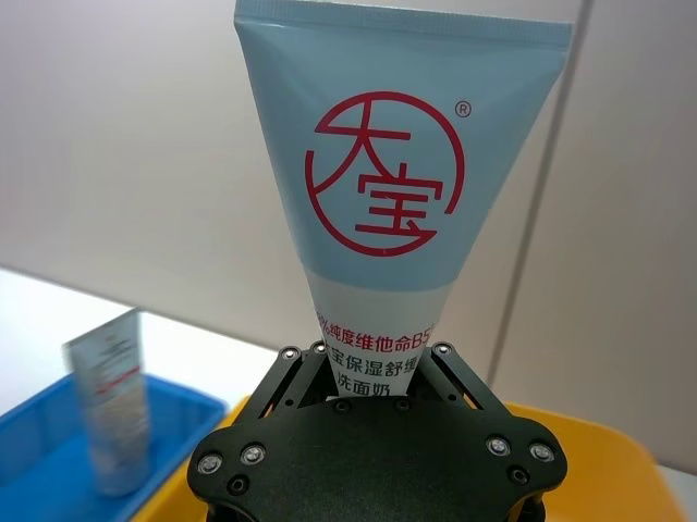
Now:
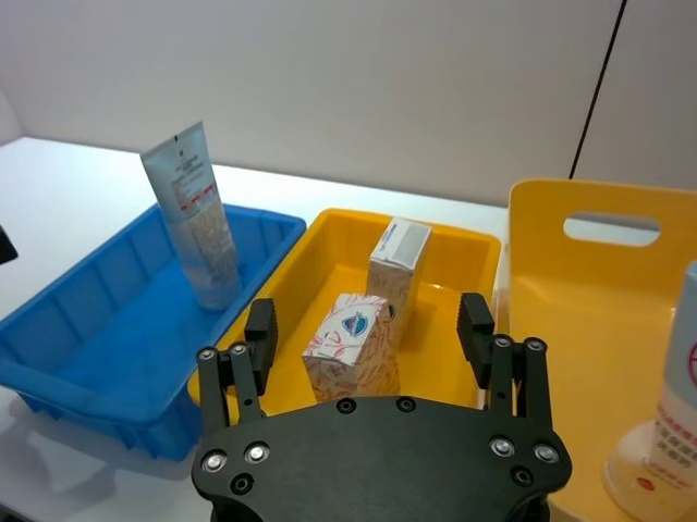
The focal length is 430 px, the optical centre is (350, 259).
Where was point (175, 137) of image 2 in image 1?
[106, 324]
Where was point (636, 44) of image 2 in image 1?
[535, 273]
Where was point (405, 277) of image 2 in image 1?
hidden
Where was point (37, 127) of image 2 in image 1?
out of view
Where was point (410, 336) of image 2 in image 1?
out of view
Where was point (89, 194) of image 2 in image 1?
[21, 335]
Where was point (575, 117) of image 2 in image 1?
[491, 324]
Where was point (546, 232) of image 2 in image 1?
hidden
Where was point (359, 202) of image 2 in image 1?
hidden
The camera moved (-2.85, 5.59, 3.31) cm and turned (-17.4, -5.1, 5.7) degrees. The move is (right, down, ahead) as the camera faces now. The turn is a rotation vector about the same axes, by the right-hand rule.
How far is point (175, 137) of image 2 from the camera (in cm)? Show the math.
Match in image 1: (106, 324)
Lens distortion: small
With the camera's turn undone = (106, 324) rotated by (17.4, 5.1, -5.7) degrees = (157, 214)
Parallax in y = 214 - 137 = 77 px
Pixels from centre = 214 - 259 = -45 px
Depth = (focal length · move down - pixels from centre · move ahead) / parallax = (430 · 5.59 - (-45) · 3.31) / 77 = (2403.7 - (-148.95)) / 77 = 2552.65 / 77 = 33.2 cm
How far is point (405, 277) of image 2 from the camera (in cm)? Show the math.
Match in image 1: hidden, so can't triangulate
Depth by eye ≈ 30.6 cm
